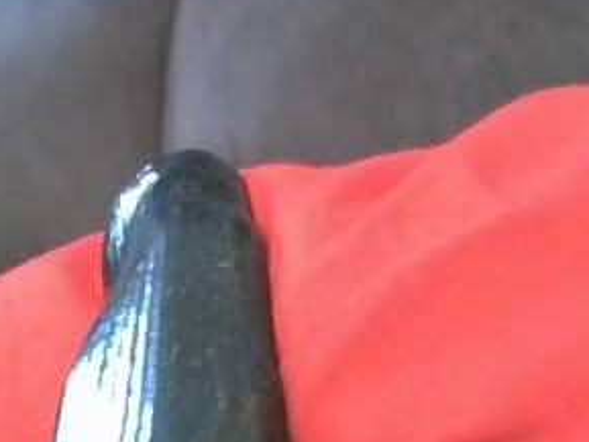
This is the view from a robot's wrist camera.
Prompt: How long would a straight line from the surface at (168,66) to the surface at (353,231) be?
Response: approximately 21.9 in

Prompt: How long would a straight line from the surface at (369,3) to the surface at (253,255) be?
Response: approximately 20.1 in

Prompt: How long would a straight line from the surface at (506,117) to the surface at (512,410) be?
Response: approximately 1.5 in

